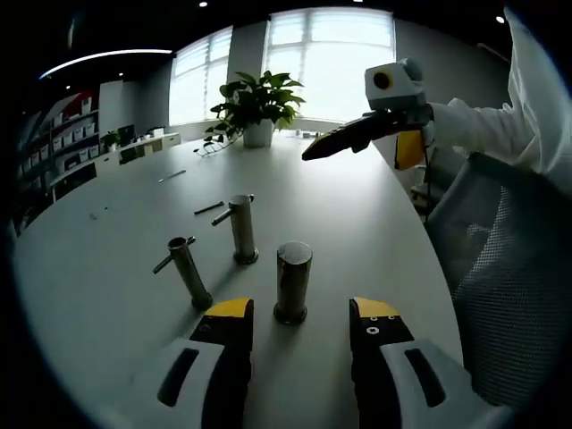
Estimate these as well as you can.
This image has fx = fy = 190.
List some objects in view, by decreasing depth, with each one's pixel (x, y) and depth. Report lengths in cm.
green potted plant: [252, 107]; 65.3 cm
metal cylinder: [246, 252]; 17.5 cm
metal cylinder: [294, 258]; 9.7 cm
metal cylinder: [178, 248]; 9.7 cm

